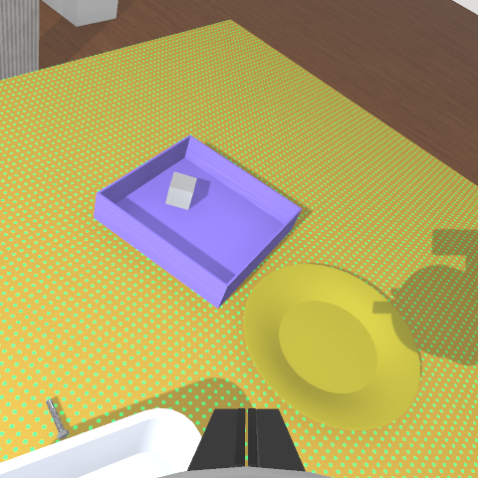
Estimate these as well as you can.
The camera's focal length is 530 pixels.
In this image, the plate at pixel <332, 347> sits on the gripper's right.
The gap between the jaw tips and the bolt is about 12.6 inches.
Centering the tool tip on the spot at pixel <206, 359> calls for a sideways translation of 1.5 inches to the left.
